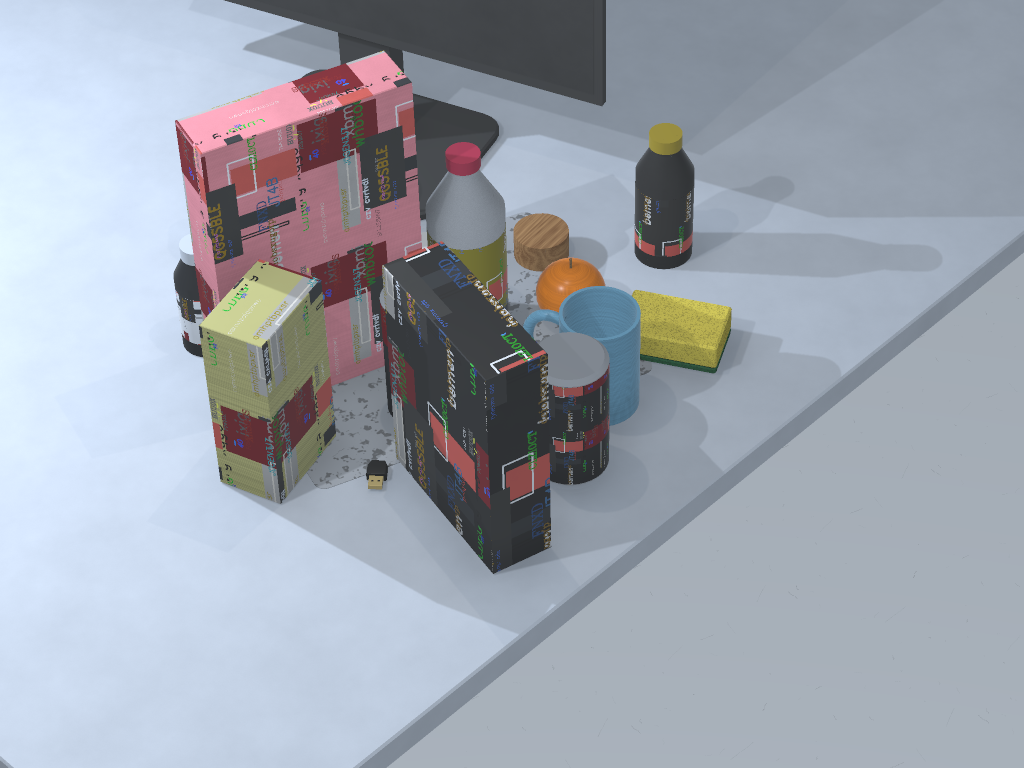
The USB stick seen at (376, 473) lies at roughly 2.22 m from the camera.
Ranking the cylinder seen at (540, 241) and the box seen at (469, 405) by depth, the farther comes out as the cylinder.
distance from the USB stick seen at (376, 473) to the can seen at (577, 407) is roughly 0.19 m
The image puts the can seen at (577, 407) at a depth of 2.15 m.
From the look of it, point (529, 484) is 2.10 m from the camera.
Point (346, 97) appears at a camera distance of 2.12 m.
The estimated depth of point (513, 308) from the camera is 2.38 m.
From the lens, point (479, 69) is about 2.42 m away.
